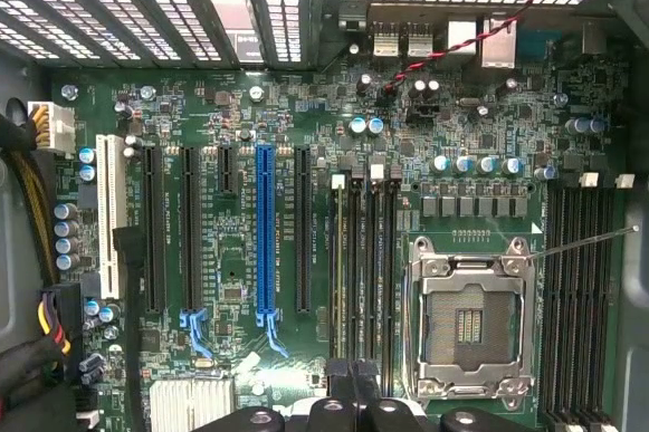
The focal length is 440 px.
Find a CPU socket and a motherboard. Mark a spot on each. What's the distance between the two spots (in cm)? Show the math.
CPU socket: at (471, 301), depth ≈ 25.1 cm
Motherboard: at (331, 213), depth ≈ 24.7 cm
Offset in the image plane ≈ 9.5 cm
Depth offset = 25.1 − 24.7 = 0.4 cm
Straight-line distance = √(offset in the image plane² + depth offset²) = √(9.5² + 0.4²) = 9.5 cm
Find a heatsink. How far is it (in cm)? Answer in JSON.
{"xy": [187, 403], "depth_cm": 24.4}
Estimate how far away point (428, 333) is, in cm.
25.2
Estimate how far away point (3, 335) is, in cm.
21.1
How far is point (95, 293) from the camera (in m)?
0.240
